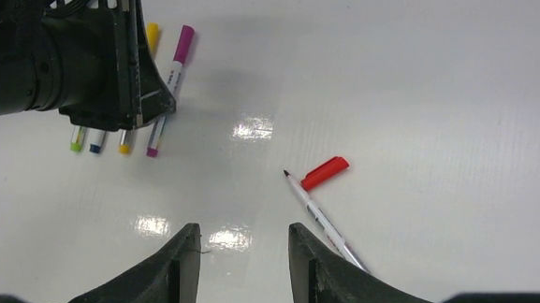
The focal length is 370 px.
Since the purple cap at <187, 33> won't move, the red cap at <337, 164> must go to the left in the image to meet it.
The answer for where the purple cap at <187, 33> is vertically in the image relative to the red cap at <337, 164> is up.
